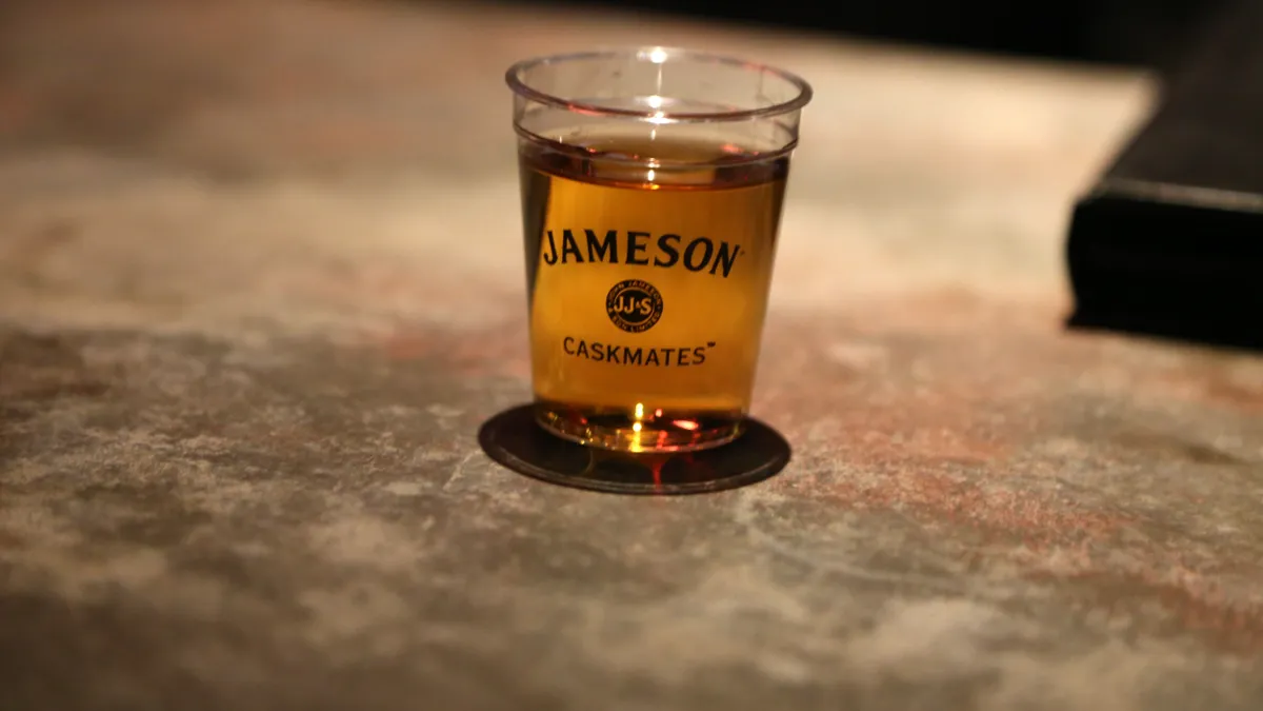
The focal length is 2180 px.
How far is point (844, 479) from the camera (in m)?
0.372
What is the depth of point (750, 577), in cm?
33.5
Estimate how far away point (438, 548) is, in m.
0.338
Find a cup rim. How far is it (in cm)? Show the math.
Location: (665, 58)
Opposite edges: (504, 76), (809, 94)
Span in pixels = √((809 - 504)² + (94 - 76)²) = 306 px
True span ≈ 5.0 cm
Depth = focal length × true span / span in pixels = 2180 × 5.0 / 306 = 35.6 cm
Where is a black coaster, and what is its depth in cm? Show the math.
Location: (629, 468)
Opposite edges: (482, 448), (781, 468)
Span in pixels = √((781 - 482)² + (468 - 448)²) = 300 px
True span ≈ 5.1 cm
Depth = focal length × true span / span in pixels = 2180 × 5.1 / 300 = 37.1 cm
